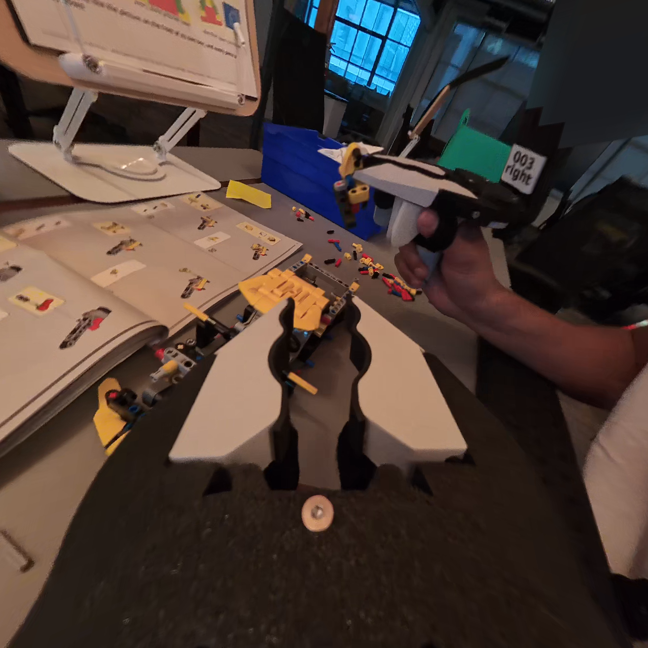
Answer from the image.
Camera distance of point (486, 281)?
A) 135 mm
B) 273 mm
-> B
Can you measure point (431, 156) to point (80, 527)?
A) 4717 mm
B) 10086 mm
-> A
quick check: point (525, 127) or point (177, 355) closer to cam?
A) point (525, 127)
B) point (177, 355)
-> B
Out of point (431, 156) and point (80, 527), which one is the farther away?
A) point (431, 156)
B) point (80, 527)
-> A
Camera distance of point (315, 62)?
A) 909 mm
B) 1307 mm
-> B
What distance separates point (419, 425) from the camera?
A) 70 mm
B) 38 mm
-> A
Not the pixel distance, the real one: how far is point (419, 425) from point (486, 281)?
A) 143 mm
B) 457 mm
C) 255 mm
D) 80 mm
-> C
